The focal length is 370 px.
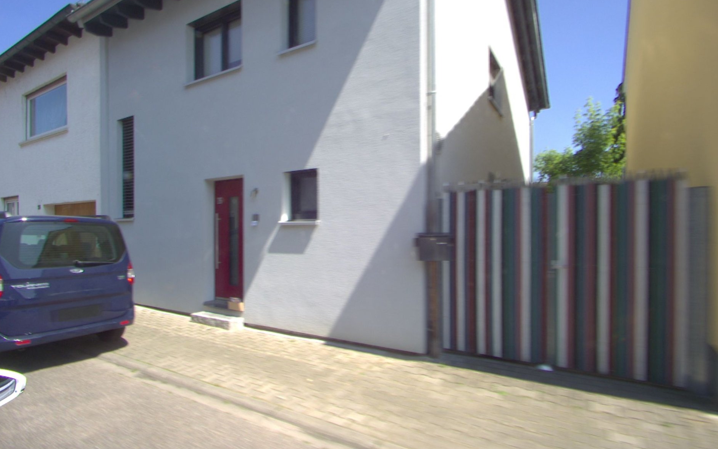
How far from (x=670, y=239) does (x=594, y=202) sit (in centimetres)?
70

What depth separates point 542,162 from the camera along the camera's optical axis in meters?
13.6

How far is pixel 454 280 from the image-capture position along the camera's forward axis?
15.0 feet

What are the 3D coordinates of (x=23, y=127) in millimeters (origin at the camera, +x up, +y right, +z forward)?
(2729, -9856, 11027)

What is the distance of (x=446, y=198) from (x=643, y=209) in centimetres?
195

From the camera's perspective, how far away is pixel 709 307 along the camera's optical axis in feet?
11.1

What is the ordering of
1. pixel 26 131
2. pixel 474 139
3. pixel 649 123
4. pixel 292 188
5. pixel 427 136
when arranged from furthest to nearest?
pixel 26 131
pixel 649 123
pixel 474 139
pixel 292 188
pixel 427 136

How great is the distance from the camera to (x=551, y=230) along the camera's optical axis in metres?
4.05

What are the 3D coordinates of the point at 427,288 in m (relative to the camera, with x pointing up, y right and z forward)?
(-0.75, 0.83, 4.53)

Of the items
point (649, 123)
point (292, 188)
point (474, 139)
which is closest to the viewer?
point (292, 188)

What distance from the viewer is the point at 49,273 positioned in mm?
4183

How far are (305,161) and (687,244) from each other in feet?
14.5

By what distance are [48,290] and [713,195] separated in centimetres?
676

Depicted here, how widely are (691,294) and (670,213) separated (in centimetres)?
74

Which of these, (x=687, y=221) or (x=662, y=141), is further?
(x=662, y=141)

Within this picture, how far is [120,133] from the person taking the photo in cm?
824

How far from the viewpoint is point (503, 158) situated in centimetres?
866

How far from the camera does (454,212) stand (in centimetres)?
459

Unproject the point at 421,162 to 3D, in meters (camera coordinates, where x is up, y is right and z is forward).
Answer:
(0.72, 0.76, 4.53)

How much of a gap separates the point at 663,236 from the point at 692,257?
29 cm

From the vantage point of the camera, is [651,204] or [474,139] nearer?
[651,204]

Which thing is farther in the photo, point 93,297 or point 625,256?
point 93,297

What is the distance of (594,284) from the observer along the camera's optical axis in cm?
385
